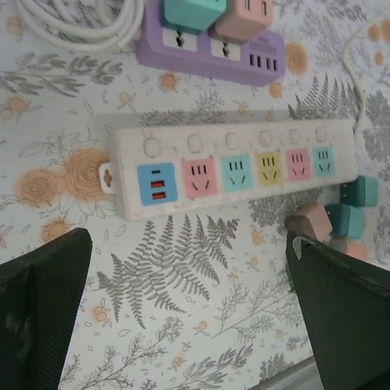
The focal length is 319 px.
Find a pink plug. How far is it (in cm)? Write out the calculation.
Position in the image: (246, 13)
Endpoints: (216, 20), (272, 20)
Span in the image = 272 - 216 = 56 px
Real span ~ 4.8 cm
Distance = focal length * real span / span in the image = 319 * 4.8 / 56 = 27.3 cm
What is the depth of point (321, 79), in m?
0.414
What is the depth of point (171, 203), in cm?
27.8
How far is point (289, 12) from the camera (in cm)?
38.9
